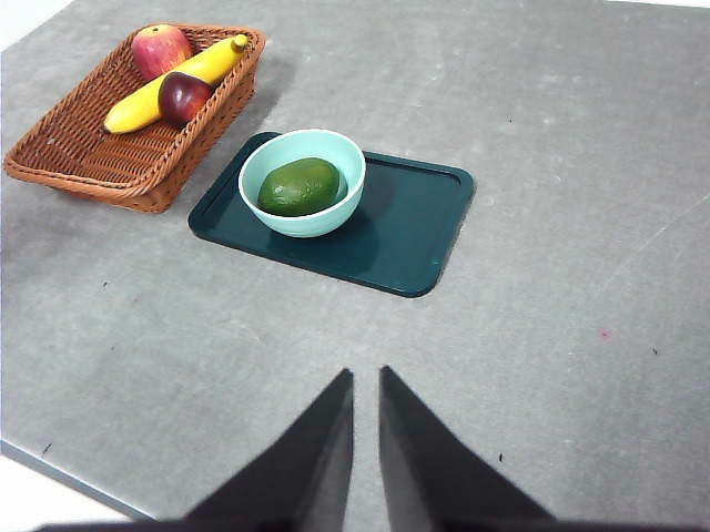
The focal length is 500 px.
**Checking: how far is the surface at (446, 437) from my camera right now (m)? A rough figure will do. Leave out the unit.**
0.09

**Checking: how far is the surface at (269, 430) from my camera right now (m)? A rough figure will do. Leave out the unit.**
0.39

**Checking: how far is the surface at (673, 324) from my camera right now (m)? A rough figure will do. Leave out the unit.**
0.40

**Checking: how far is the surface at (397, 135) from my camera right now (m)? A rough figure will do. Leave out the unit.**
0.58

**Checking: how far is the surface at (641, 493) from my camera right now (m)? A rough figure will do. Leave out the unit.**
0.33

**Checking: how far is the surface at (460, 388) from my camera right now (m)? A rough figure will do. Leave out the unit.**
0.39

